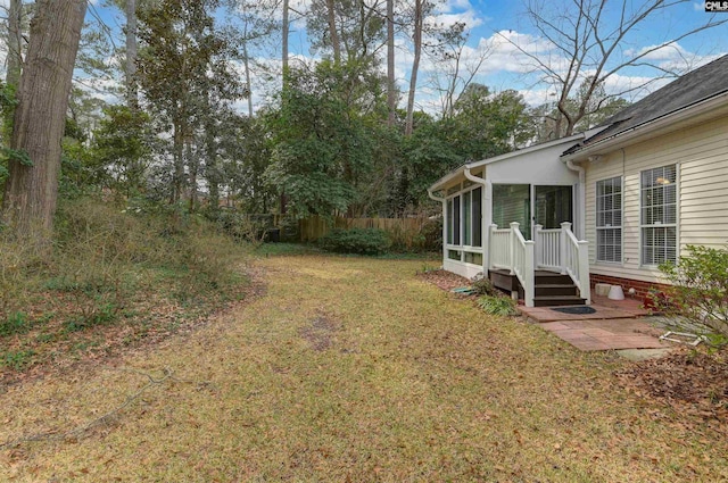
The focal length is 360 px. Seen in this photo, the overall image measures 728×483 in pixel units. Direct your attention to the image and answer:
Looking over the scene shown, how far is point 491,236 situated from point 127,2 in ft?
51.8

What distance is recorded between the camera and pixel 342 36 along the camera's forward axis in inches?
730

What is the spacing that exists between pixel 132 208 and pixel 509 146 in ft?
48.9

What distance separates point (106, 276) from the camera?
4.43 m

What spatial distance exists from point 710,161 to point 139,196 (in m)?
11.7

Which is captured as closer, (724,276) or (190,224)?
(724,276)

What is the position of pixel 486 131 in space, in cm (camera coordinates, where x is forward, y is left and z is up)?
(1563, -526, 474)

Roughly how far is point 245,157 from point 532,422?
1182 centimetres

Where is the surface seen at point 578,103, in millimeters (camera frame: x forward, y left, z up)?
(17609, -10381, 6663)

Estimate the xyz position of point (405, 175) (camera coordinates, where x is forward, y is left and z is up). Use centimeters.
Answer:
(1653, -189, 300)

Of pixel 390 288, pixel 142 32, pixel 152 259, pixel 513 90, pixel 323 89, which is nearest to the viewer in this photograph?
pixel 152 259

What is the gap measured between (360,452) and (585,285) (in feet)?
16.9

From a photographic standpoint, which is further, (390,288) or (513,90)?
(513,90)

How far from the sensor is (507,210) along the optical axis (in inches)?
304

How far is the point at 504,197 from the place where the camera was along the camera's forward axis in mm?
7652

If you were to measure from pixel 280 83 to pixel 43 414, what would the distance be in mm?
15043

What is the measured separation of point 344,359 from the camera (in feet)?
12.5

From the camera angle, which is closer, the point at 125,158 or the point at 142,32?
the point at 142,32

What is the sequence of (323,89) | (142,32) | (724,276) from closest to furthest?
(724,276)
(142,32)
(323,89)

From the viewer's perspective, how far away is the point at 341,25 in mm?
18031

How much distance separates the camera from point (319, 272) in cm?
989

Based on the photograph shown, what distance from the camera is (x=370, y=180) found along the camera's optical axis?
53.7ft

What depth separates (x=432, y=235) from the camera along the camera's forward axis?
15039mm
